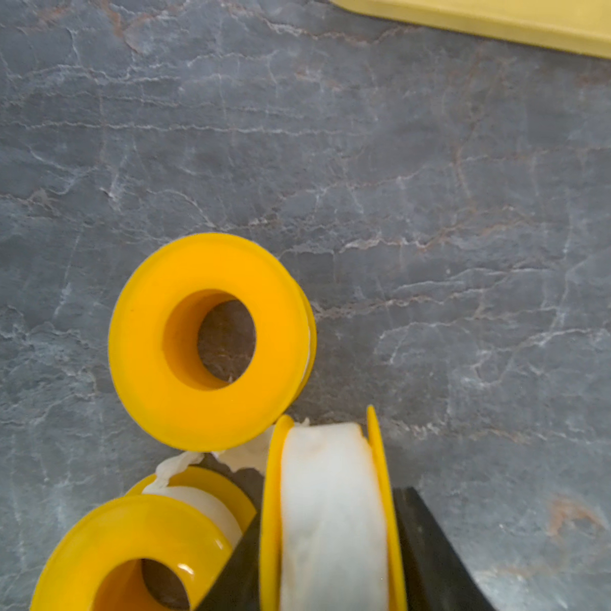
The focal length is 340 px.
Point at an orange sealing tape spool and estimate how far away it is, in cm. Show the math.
Pixel: (202, 414)
Opposite edges: (133, 417), (283, 266)
Span in the image = √((283 − 133)² + (417 − 266)²) = 213 px
Actual span ≈ 5.8 cm
Depth = focal length × actual span / span in the image = 340 × 5.8 / 213 = 9.3 cm
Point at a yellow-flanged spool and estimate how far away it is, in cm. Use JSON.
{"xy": [270, 537], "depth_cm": 6.8}
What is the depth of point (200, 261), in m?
0.10
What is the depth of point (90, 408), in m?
0.12
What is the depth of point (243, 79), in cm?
13.1
